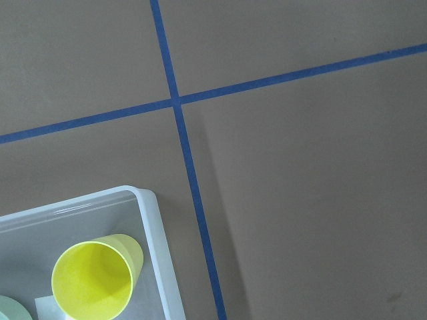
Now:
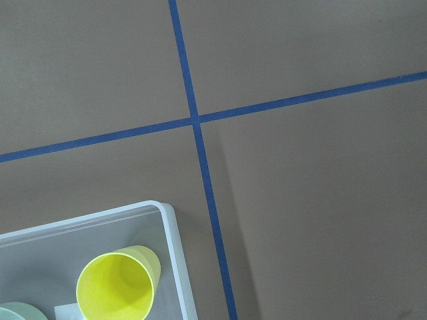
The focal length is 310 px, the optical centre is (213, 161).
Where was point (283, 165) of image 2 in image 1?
[268, 147]
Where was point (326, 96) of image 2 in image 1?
[313, 73]
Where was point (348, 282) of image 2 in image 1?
[337, 265]
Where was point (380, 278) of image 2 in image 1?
[369, 261]
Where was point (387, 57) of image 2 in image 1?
[376, 31]
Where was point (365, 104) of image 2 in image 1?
[353, 81]
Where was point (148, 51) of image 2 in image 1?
[124, 28]
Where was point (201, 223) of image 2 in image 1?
[185, 209]
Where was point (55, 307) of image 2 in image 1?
[36, 299]
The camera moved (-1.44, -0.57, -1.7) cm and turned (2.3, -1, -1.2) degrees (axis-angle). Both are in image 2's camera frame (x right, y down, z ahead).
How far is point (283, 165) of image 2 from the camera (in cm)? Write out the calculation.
In image 1: (268, 147)
Lens distortion: small
Corrected for the turn = (268, 147) rotated by (-2.3, 1, 1.2) degrees = (274, 161)
Shift in x = 274 - 283 = -9 px, too small to triangulate
Depth by eye ≈ 38.9 cm
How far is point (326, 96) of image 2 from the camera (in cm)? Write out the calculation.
In image 1: (313, 73)
Lens distortion: small
Corrected for the turn = (313, 73) rotated by (-2.3, 1, 1.2) degrees = (320, 88)
Shift in y = 88 - 96 = -8 px, too small to triangulate
Depth by eye ≈ 39.3 cm
